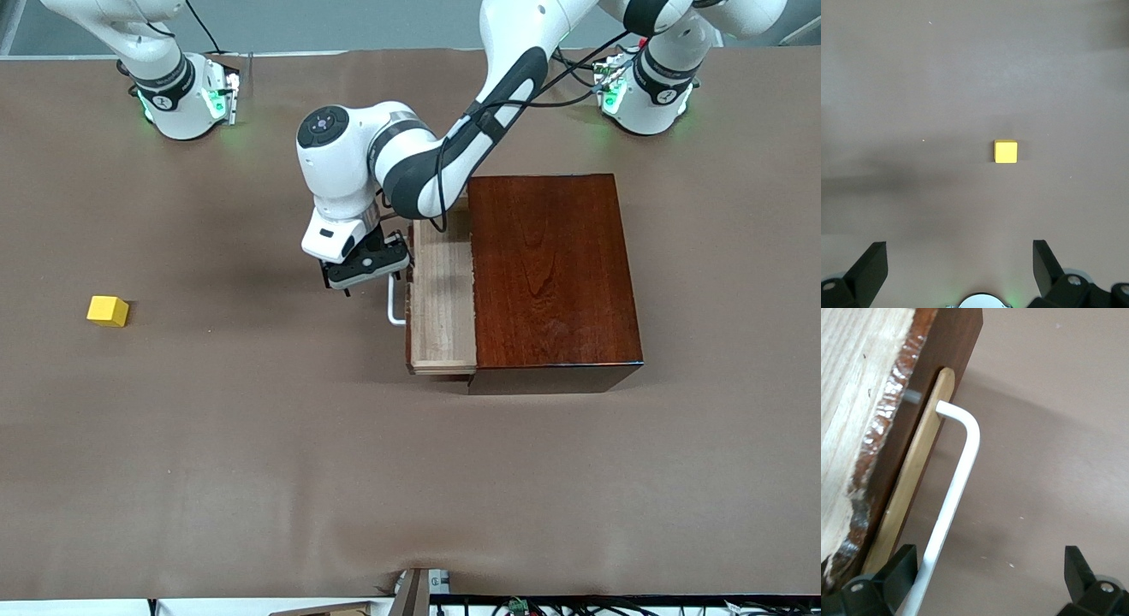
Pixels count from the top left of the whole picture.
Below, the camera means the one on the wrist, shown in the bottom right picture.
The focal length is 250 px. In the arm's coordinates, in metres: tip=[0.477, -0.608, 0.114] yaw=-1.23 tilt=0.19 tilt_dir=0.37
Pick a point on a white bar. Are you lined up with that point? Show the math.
White bar: at (953, 500)
Spot straight below the gripper: (999, 529)
Error right in the image ≈ -0.020 m
Error up in the image ≈ 0.040 m
Image right, in the arm's axes = (cos(yaw), sin(yaw)) = (cos(-1.23), sin(-1.23)) = (0.334, -0.942)
Image up, in the arm's axes = (-sin(yaw), cos(yaw)) = (0.942, 0.334)
Move = error right · image right + error up · image up = -0.020 · (0.334, -0.942) + 0.040 · (0.942, 0.334) = (0.031, 0.032) m
Target = tip + move = (0.477, -0.608) + (0.031, 0.032) = (0.508, -0.576) m
Length of the move = √(0.031² + 0.032²) = 0.045 m
Lined up (within 0.02 m)? 0.045 ≥ 0.02, so no
